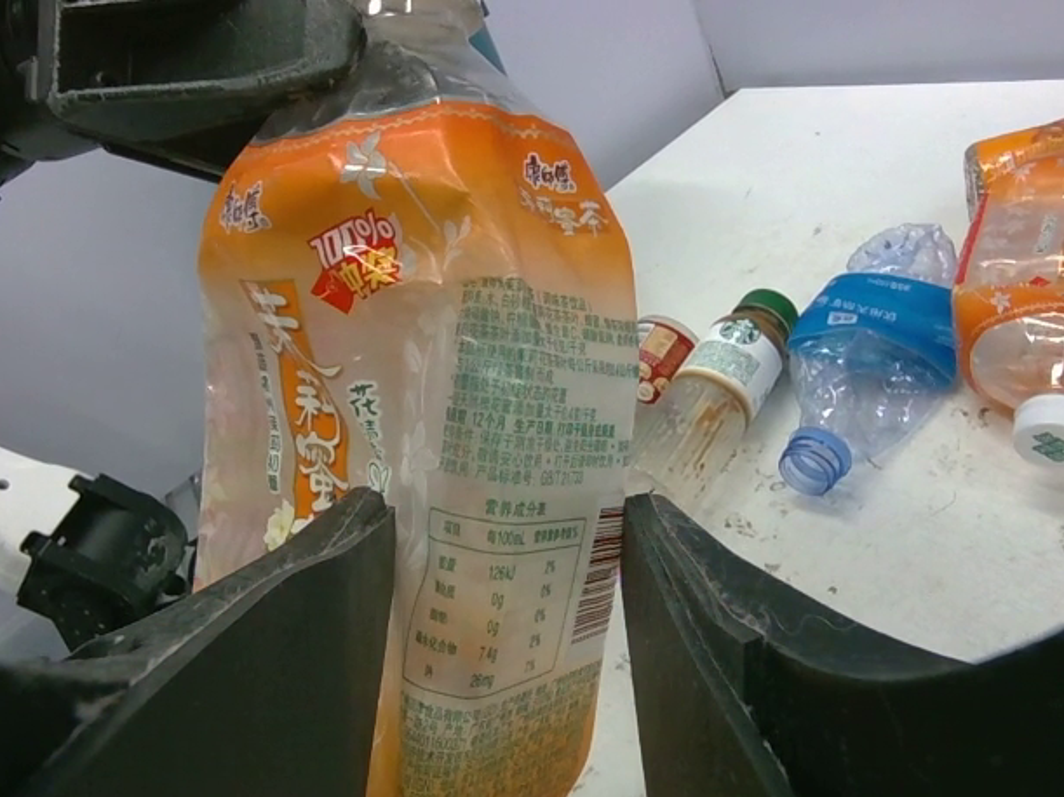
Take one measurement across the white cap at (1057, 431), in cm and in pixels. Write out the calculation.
True size ≈ 3.1 cm
Edges: (1057, 394), (1057, 465)
Size in the image = 465 − 394 = 71 px
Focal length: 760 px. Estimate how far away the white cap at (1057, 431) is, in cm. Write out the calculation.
Depth = focal length × true size / size in the image = 760 × 3.1 / 71 = 33.2 cm
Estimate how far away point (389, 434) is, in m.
0.14
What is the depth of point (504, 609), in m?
0.12
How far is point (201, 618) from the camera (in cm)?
8.3
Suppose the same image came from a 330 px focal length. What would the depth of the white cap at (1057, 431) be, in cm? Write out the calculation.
Depth = focal length × true size / size in the image = 330 × 3.1 / 71 = 14.4 cm
